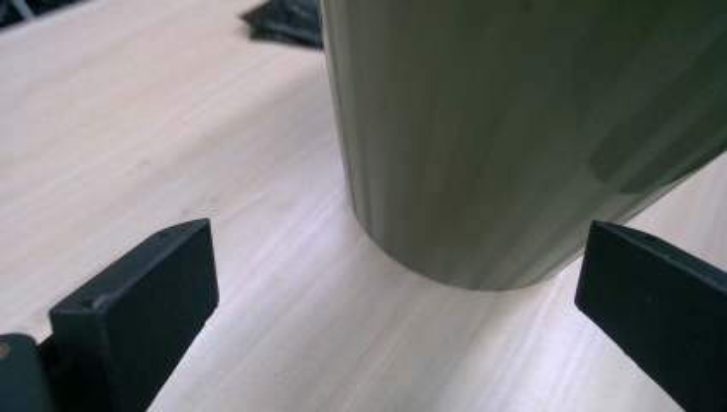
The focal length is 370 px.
Checking the spot at [510, 385] against the spot at [542, 174], the one with less depth is the spot at [542, 174].
From the viewpoint, the spot at [345, 54] is farther than the bin wall @ [515, 129] by approximately 2.1 centimeters.
The spot at [376, 388] is at a depth of 17.8 centimeters.
Of the spot at [679, 380] and the spot at [451, 52], the one sitting further away is the spot at [451, 52].
The spot at [288, 48] has a depth from the camera of 34.8 centimeters.
Straight-line distance, the spot at [510, 385] to the bin wall @ [515, 129]: 13.3 centimeters.
Measured point to point, the spot at [288, 48] and the spot at [542, 174] are 29.6 centimeters apart.
